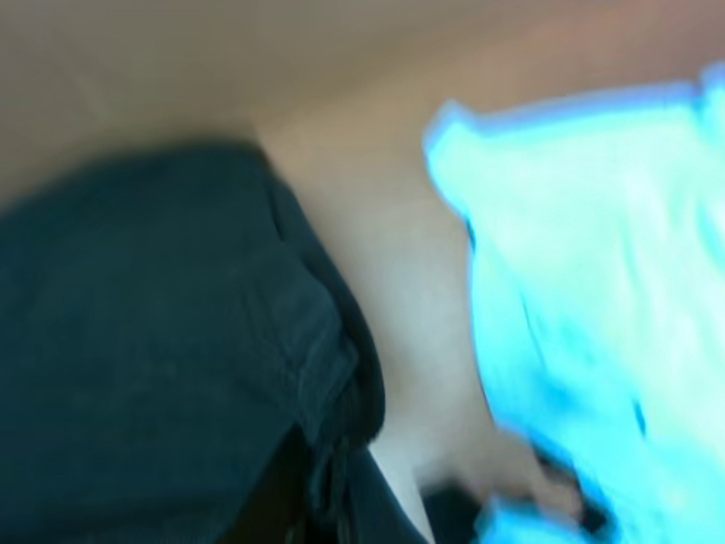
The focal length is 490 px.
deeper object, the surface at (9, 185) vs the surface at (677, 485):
The surface at (9, 185).
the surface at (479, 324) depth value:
41 cm.
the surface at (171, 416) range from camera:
40 cm.
